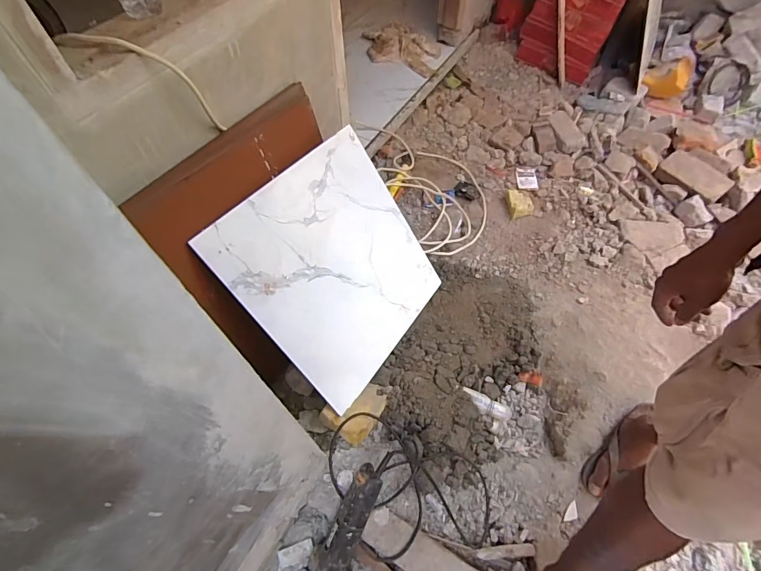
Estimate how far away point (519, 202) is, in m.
1.29
